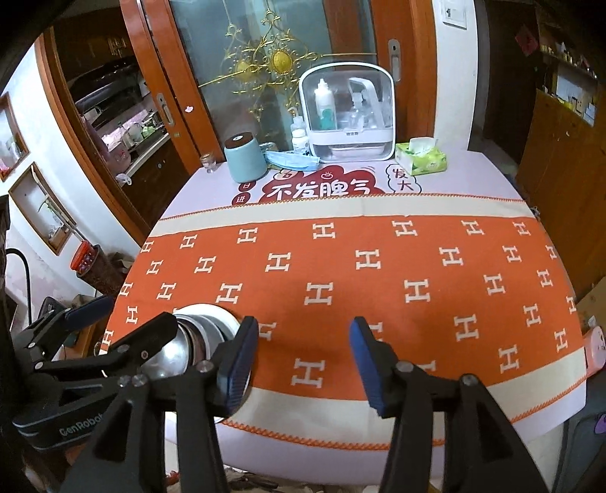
From the look of it, the spot at x=321, y=358 is 33 centimeters from the camera.
Along the camera's viewing axis, the spot at x=287, y=69 is 54 centimeters out.
The spot at x=291, y=455 lies at roughly 24 centimeters from the camera.
From the spot at x=345, y=340 to the spot at x=228, y=89 it is 83 centimeters.
The distance separating the spot at x=291, y=455 and the spot at x=321, y=358 is roughly 16 centimeters.
Seen from the camera, the spot at x=253, y=73 lies further off than the spot at x=345, y=340 by about 22 centimeters.
From the lens, the spot at x=228, y=89 is about 61 centimeters away.
The distance from the spot at x=438, y=112 to the spot at x=287, y=69 is 51 centimeters.
